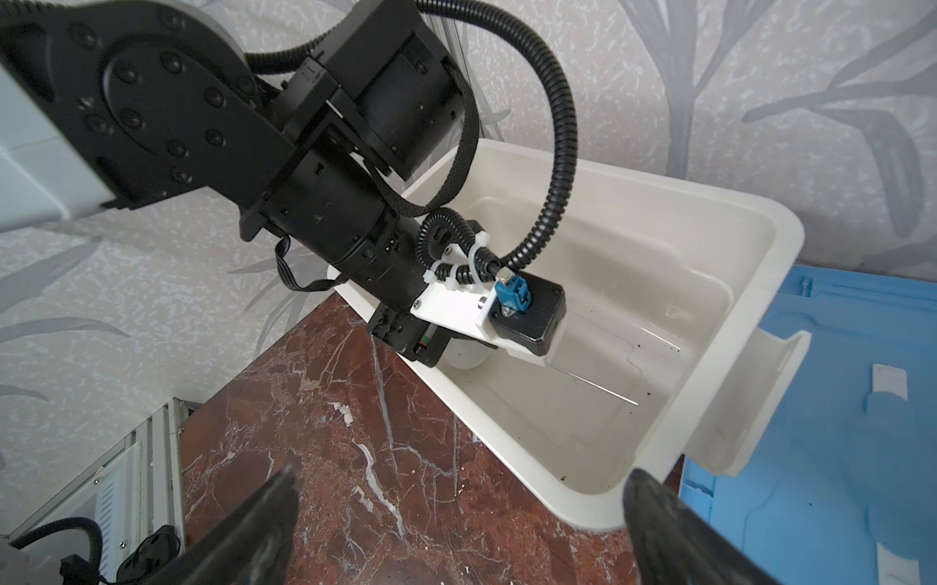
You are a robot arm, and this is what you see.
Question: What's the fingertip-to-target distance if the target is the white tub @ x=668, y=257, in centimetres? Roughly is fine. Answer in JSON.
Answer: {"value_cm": 29}

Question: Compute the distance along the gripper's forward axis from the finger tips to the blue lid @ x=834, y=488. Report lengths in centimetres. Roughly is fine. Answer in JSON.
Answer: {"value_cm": 10}

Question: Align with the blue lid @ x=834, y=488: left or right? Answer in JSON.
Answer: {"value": "right"}

